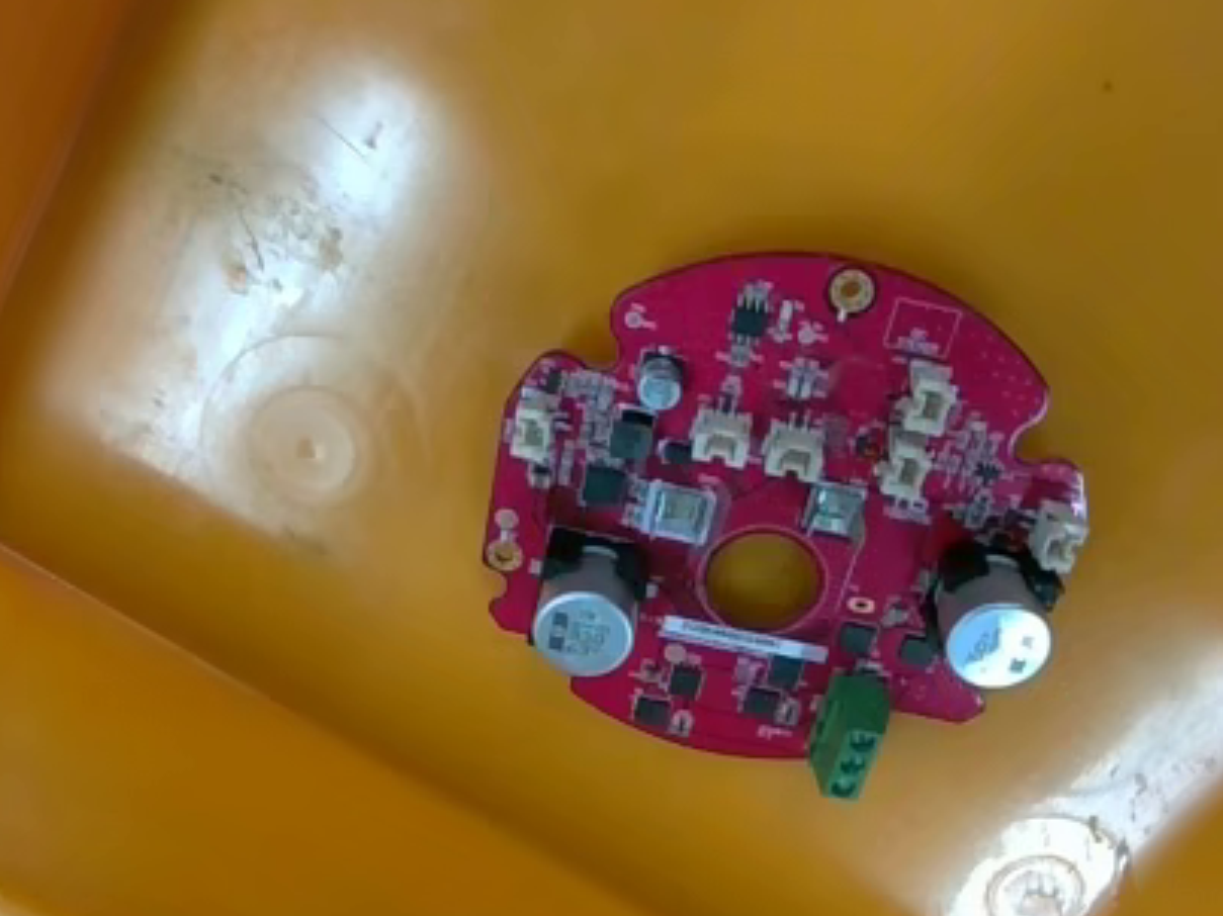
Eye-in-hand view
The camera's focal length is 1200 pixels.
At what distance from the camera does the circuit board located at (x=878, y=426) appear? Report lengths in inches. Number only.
7
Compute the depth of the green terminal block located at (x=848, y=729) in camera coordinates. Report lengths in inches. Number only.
8
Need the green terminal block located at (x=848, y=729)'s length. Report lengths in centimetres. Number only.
2
